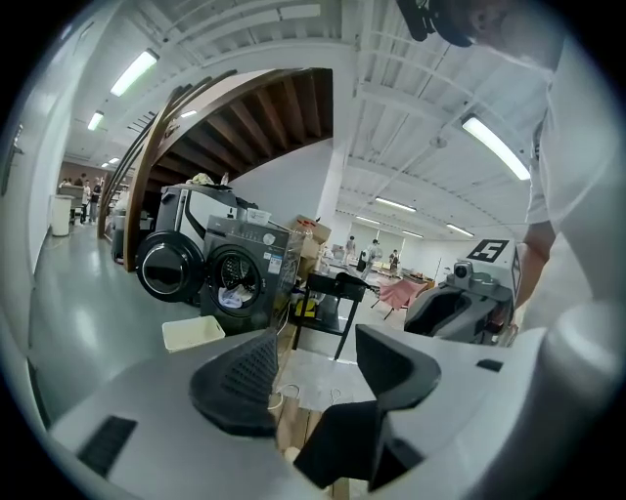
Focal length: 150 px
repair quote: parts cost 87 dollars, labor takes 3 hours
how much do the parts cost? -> 87 dollars
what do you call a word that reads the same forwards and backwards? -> a palindrome
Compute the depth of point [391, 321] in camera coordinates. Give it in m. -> Approx. 2.38 metres.
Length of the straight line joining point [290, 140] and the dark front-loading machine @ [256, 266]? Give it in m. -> Approx. 2.23 metres.
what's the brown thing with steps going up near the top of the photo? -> it's a staircase, seen from below.
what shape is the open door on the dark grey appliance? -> it's round.
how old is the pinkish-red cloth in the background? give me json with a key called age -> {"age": "can't tell from the photo"}
